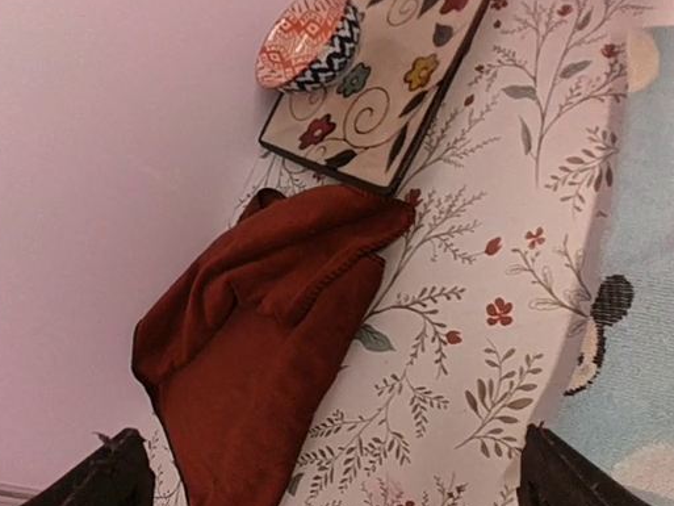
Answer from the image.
**From this vantage point, how far off is pixel x=181, y=32? Use a full sentence.**
The distance between the lens and pixel x=181, y=32 is 38 cm.

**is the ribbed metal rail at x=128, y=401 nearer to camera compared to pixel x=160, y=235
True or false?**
I can't answer that: there isn't a ribbed metal rail in the photo.

**which is nearer, pixel x=227, y=250 or pixel x=515, y=417
Use a full sentence.**
Between pixel x=227, y=250 and pixel x=515, y=417, the one that comes first in depth is pixel x=515, y=417.

